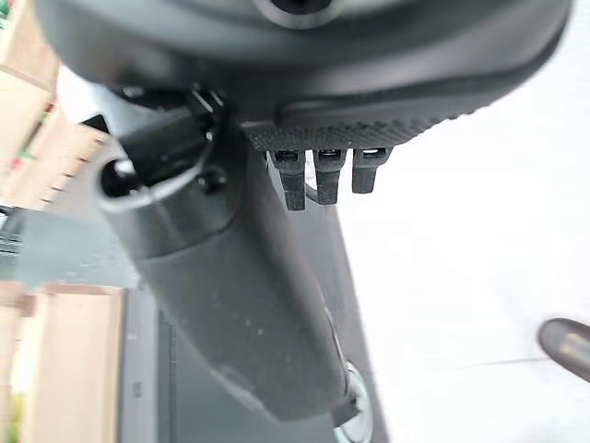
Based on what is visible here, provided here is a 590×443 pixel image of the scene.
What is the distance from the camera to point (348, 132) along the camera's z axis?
71mm

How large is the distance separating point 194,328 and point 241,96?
0.055m

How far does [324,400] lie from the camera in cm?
9.8

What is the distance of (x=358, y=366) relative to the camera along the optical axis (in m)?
0.555

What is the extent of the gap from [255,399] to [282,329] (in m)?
0.029

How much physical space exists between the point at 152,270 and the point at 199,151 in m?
0.028

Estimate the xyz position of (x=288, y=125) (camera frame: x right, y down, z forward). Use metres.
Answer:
(-0.001, -0.024, 0.064)

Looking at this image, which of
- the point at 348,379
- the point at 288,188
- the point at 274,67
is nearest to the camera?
the point at 274,67

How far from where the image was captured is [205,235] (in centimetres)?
5.8

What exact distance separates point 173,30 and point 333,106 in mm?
30

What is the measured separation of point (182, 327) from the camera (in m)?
0.070

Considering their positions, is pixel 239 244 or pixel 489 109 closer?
pixel 239 244

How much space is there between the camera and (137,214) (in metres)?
0.053

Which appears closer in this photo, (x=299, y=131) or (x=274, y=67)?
(x=274, y=67)

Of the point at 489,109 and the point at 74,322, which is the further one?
the point at 489,109

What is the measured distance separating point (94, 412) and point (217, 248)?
0.293 metres

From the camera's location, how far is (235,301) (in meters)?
0.068

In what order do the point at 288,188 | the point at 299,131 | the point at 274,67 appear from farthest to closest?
the point at 288,188 > the point at 299,131 > the point at 274,67

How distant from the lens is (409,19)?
41 millimetres

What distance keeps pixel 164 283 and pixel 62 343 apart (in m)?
0.273

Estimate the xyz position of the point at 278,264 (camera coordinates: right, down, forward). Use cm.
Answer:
(-0.4, 0.9, 7.1)

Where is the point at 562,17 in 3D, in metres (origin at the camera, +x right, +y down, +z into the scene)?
(0.046, -0.036, 0.045)

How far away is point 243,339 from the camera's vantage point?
74 mm
